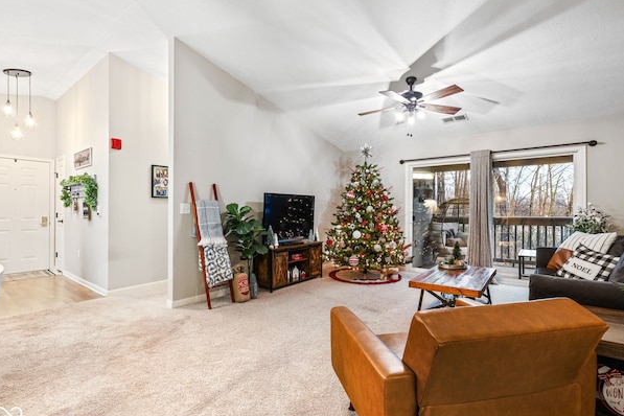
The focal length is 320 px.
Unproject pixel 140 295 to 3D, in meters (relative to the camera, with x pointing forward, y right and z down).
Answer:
(4.32, -2.28, 1.16)

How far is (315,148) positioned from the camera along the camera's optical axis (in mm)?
6115

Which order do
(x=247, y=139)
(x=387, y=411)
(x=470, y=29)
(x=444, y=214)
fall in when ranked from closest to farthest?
(x=387, y=411) → (x=470, y=29) → (x=247, y=139) → (x=444, y=214)

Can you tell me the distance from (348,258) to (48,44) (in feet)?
16.4

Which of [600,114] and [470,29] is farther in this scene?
[600,114]

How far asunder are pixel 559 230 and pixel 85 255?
7148mm

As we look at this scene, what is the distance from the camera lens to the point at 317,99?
16.3ft

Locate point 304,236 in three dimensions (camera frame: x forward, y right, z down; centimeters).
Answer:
(531, -12, 47)

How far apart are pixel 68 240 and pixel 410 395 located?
6.13 m

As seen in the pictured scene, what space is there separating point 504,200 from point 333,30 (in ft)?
12.7

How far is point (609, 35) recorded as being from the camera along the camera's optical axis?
2.87m

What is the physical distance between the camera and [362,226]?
212 inches

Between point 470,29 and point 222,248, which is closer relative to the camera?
point 470,29

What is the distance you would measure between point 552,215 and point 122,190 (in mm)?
6256

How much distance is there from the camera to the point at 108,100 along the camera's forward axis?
4.34 meters

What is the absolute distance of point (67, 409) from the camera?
188 centimetres

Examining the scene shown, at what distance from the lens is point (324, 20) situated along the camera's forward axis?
3.15 meters

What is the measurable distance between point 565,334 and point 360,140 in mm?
5534

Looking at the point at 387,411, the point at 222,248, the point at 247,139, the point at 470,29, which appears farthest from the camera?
the point at 247,139

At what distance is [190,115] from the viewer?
3.98 metres

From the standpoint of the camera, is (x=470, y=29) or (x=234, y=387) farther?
(x=470, y=29)

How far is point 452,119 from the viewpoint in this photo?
198 inches

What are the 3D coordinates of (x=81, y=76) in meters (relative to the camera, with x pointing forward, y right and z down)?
(5.00, -3.53, -2.00)
